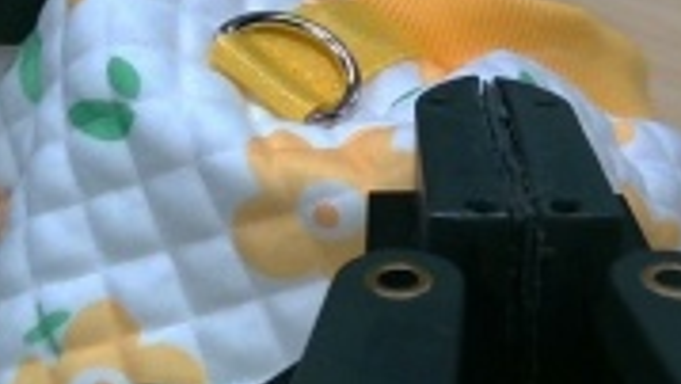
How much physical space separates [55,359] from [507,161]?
6.3cm

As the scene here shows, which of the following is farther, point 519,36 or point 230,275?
point 519,36

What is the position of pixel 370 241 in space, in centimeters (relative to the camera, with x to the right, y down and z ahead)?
(0.4, 0.5, 9.1)

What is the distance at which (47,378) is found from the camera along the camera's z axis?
0.362 ft

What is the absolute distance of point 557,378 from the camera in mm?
82

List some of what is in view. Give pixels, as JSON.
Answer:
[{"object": "metal ring", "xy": [287, 47]}]

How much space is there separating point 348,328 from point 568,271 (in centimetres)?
2.5

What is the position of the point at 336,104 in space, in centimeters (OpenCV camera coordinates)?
(0.0, -1.4, 13.3)

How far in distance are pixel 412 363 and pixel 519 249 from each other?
2.2 cm

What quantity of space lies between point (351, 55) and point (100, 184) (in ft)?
0.160

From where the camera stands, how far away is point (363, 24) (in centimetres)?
15.5

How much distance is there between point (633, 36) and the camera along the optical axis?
453mm

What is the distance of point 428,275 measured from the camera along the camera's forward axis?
2.85 inches

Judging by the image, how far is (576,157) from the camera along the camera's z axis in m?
0.089

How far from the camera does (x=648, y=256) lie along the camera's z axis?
7.4 cm

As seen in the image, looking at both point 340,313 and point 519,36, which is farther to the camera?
point 519,36

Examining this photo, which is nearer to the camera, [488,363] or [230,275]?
[488,363]

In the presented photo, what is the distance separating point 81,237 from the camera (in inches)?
4.65
